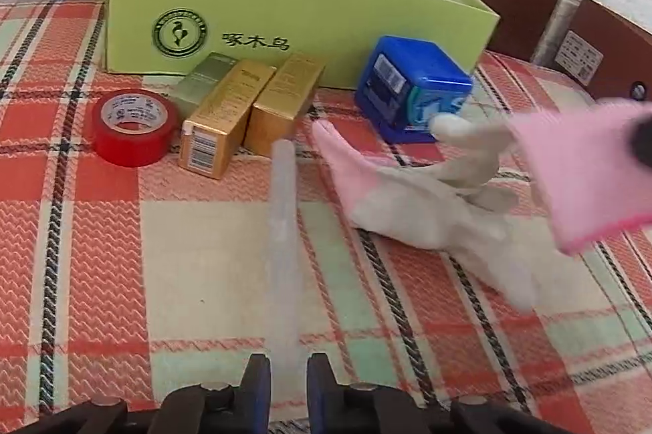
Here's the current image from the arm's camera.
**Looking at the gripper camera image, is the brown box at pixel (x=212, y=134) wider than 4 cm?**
no

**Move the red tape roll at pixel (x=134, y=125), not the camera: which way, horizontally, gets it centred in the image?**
right

